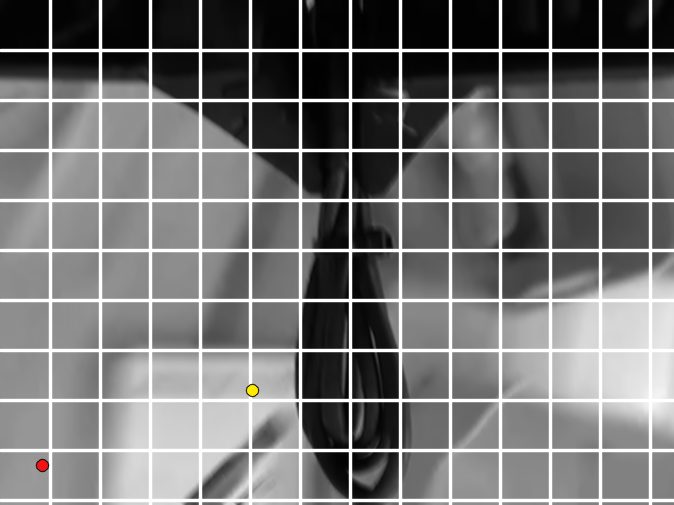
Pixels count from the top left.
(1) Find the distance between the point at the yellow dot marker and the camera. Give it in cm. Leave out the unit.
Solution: 21.4
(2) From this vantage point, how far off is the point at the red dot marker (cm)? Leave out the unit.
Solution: 20.4
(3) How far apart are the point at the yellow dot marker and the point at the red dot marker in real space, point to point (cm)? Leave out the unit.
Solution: 9.1
